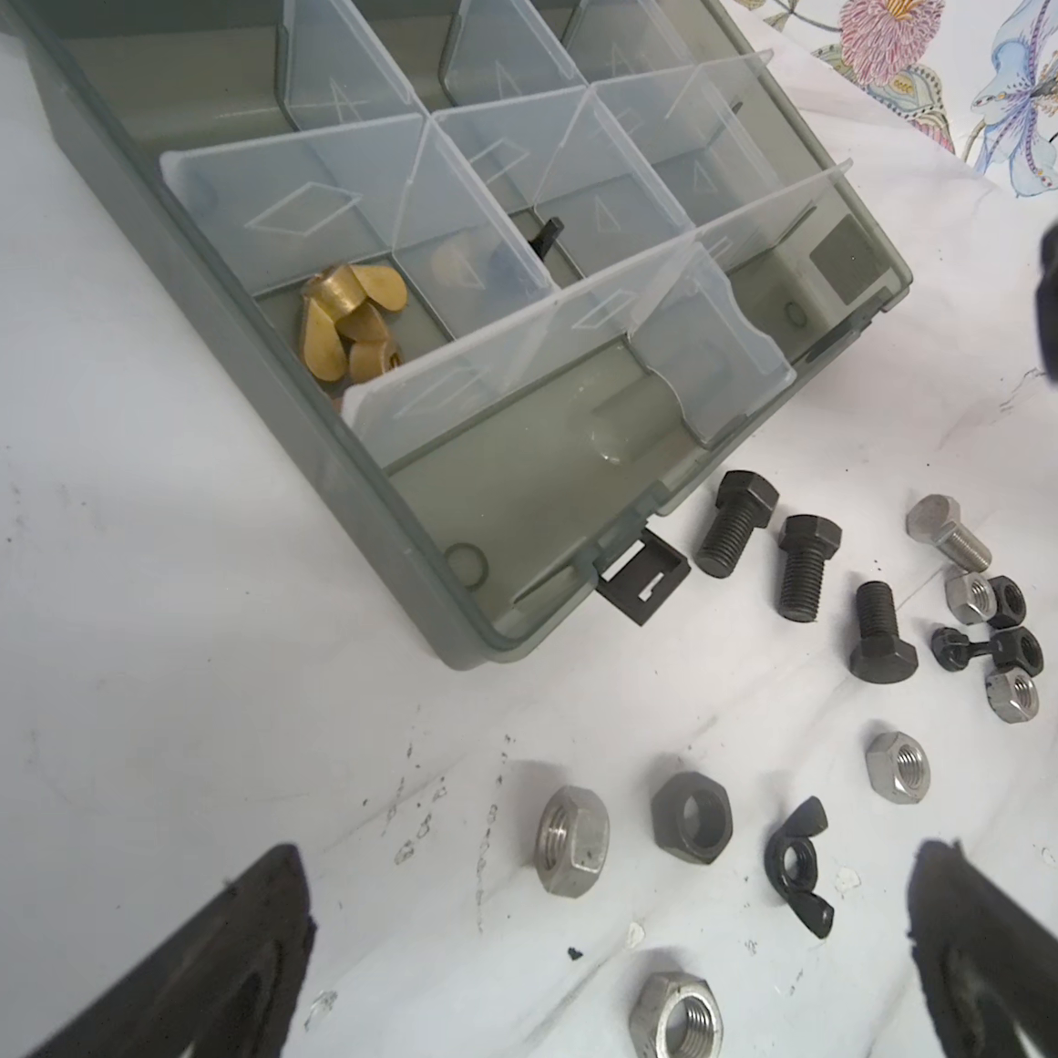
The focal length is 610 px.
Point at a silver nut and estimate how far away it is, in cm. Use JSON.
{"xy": [678, 1053], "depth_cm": 17.7}
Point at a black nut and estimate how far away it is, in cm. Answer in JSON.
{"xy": [690, 806], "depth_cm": 20.1}
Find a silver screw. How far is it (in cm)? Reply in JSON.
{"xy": [933, 521], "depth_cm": 32.0}
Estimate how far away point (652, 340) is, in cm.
26.0
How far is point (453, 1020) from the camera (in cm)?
15.9
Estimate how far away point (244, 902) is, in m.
0.080
